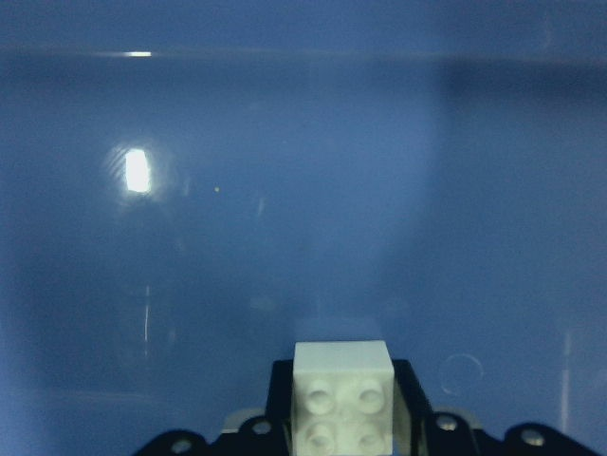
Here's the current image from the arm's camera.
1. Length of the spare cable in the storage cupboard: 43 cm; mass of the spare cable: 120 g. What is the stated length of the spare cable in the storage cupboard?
43 cm
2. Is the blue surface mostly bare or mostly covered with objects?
The blue surface is mostly bare.
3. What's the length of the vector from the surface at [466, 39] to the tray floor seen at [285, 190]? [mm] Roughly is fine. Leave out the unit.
71
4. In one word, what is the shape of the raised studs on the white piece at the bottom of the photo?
Round
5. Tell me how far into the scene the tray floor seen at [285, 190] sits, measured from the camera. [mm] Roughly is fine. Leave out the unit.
143
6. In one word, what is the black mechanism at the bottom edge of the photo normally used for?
Gripping
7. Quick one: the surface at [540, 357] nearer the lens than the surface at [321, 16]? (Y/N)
N
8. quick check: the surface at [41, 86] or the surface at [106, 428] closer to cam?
surface at [41, 86]
